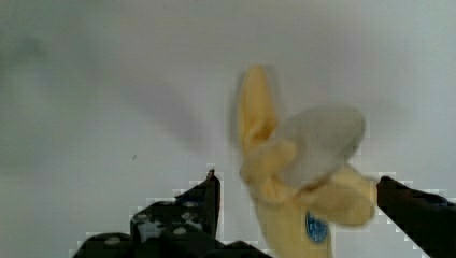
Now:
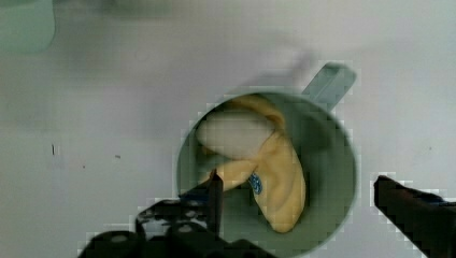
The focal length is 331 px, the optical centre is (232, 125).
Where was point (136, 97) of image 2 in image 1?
out of view
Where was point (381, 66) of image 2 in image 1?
out of view
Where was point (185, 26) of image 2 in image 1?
out of view
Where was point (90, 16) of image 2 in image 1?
out of view
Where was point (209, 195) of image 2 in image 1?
on the gripper
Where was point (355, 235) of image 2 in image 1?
out of view
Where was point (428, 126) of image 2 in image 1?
out of view
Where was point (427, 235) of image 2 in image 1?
on the gripper
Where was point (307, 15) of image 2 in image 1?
out of view
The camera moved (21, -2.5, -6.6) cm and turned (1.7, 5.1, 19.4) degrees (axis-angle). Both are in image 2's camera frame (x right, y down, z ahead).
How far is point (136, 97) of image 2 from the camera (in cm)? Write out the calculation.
Match in image 1: out of view, so can't triangulate
Estimated depth ≈ 27.3 cm
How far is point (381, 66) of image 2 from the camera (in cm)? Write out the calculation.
Match in image 1: out of view, so can't triangulate
Estimated depth ≈ 29.2 cm
